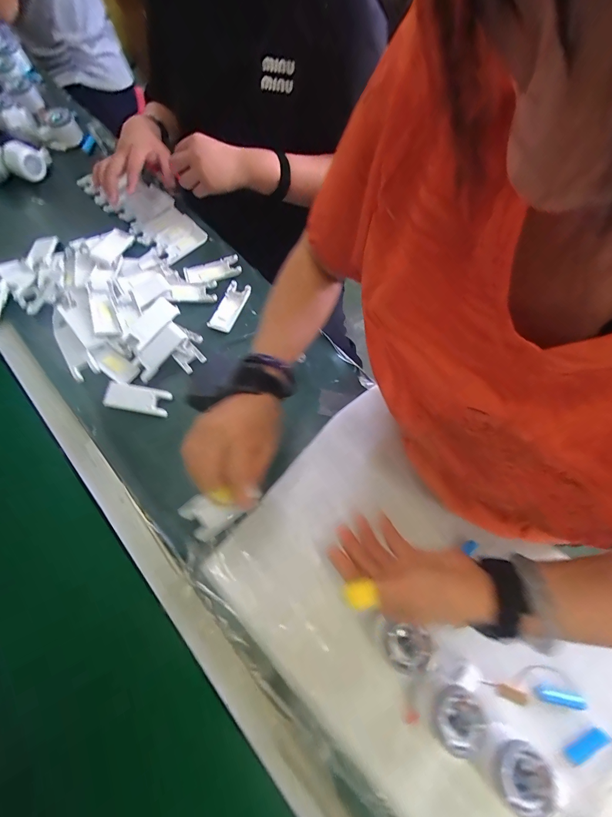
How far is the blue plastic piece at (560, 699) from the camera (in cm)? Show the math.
Edge pixels: (534, 690), (587, 706)
True size ≈ 6.5 cm
Apparent size = √((587 − 534)² + (706 − 690)²) = 55 px
Focal length ≈ 330 px
Depth = focal length × true size ÷ apparent size = 330 × 6.5 ÷ 55 = 39.0 cm
